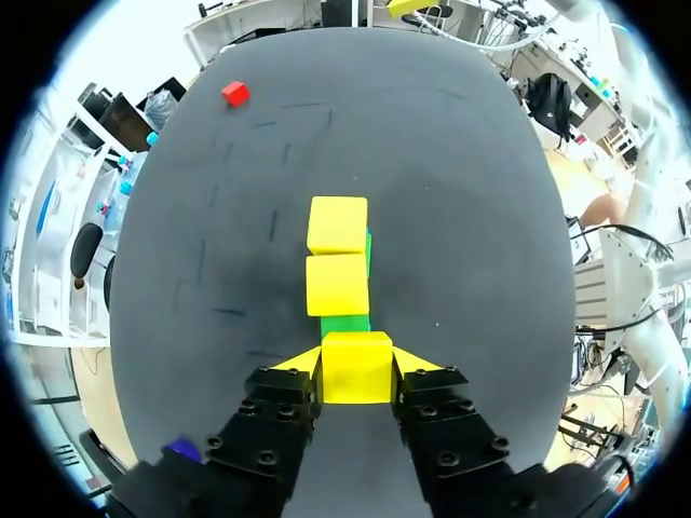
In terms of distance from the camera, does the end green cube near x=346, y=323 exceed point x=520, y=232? No.
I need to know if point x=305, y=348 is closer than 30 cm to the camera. Yes.
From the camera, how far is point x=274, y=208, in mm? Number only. 217
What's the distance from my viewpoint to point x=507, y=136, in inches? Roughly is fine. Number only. 10
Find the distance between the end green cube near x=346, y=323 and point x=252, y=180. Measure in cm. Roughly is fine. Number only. 19
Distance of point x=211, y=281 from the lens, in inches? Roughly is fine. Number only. 8
